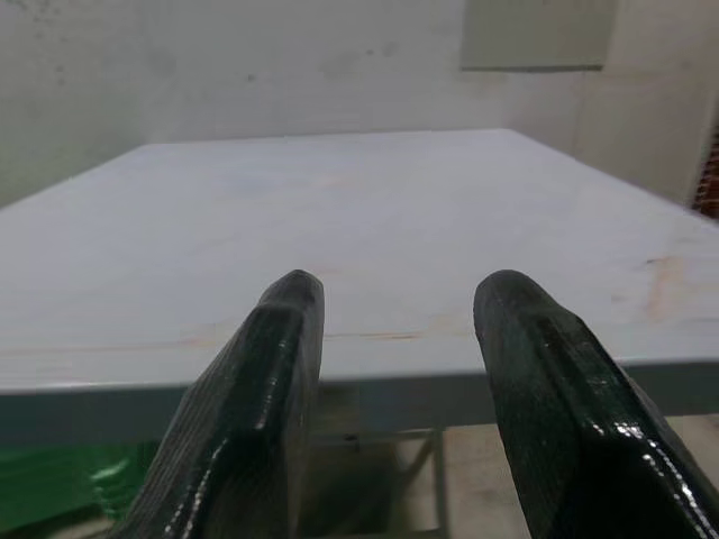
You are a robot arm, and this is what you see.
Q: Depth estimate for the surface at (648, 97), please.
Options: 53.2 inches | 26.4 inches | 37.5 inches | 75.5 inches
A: 37.5 inches
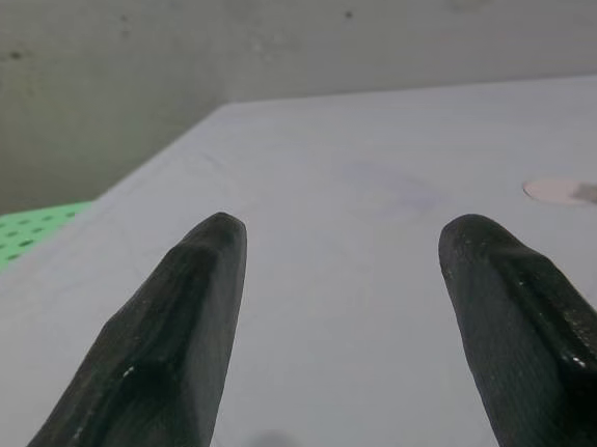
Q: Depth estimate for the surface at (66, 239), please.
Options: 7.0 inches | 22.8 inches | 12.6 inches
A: 12.6 inches
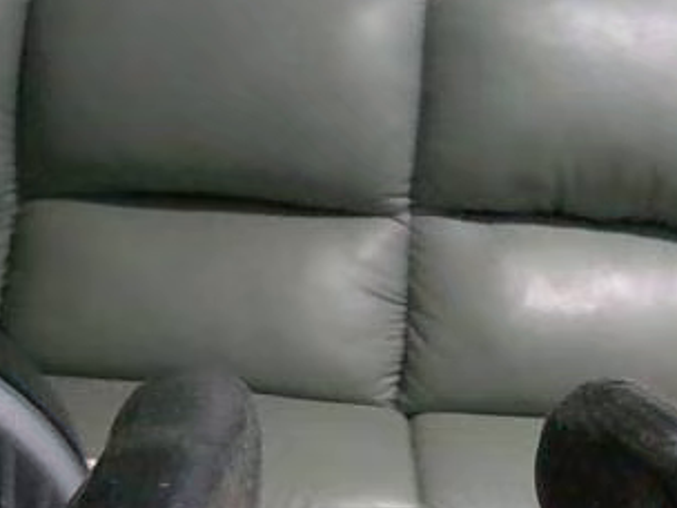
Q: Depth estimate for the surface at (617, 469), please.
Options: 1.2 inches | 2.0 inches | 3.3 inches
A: 3.3 inches
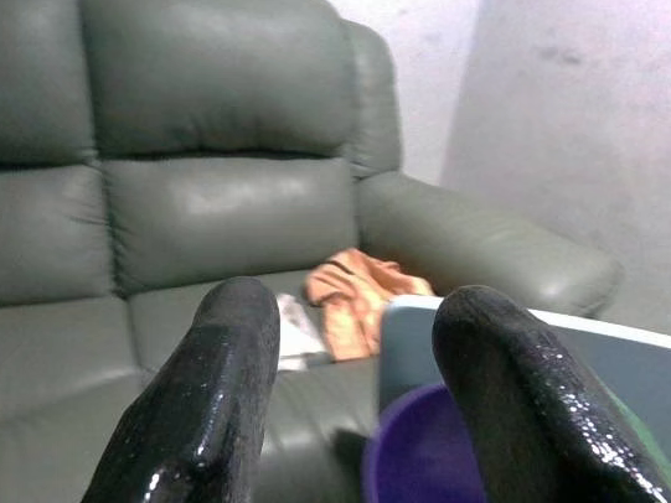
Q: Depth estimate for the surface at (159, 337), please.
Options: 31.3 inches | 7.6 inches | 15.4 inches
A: 31.3 inches
